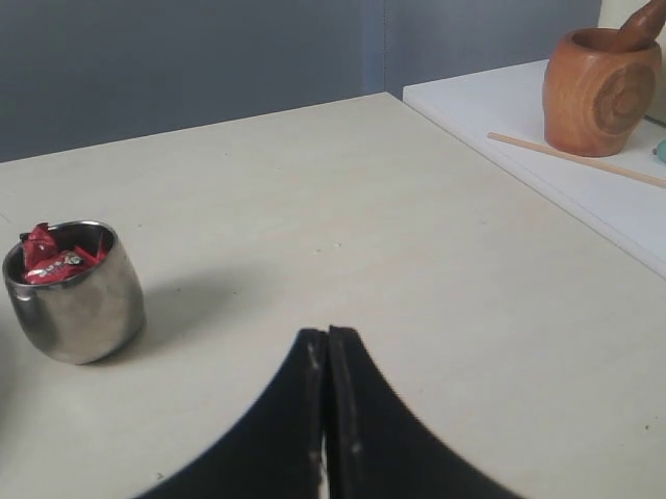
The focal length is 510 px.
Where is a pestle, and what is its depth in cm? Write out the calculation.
Pixel: (639, 26)
Edge pixels: (628, 18), (653, 39)
Apparent span = sqrt((653 - 628)**2 + (39 - 18)**2) = 33 px
Real span ~ 2.9 cm
Distance = focal length * real span / apparent span = 510 * 2.9 / 33 = 44.8 cm
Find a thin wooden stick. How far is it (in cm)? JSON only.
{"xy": [578, 159], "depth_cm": 51.1}
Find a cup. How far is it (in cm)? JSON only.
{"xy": [78, 301], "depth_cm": 30.9}
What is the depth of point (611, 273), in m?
0.397
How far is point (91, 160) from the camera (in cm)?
58.9
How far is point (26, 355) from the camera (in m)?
0.350
